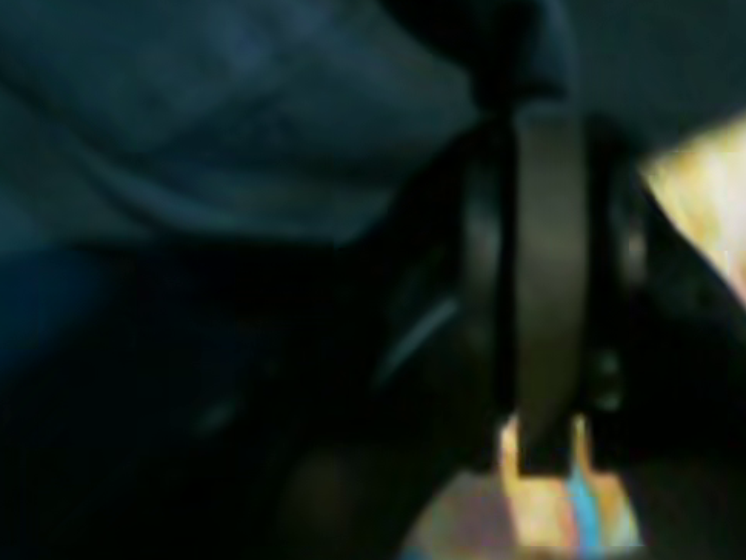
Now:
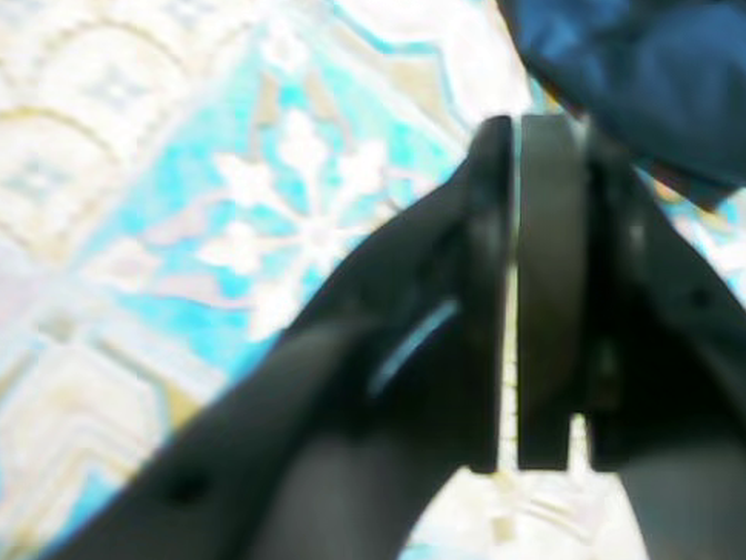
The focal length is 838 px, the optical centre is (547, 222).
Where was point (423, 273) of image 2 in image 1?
on the gripper
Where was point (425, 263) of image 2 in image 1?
on the gripper
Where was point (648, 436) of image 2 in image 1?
on the gripper
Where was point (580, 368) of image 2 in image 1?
on the gripper
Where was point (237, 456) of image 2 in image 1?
on the gripper
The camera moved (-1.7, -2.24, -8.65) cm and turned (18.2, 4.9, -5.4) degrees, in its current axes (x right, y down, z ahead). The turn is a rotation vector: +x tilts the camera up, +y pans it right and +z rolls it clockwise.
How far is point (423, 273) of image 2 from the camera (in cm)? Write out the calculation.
Same point in image 1: it moves with the camera, so can't triangulate
Depth by eye ~ 8.7 cm
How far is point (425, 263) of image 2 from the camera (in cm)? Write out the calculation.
Same point in image 1: it moves with the camera, so can't triangulate
Depth by eye ~ 8.8 cm
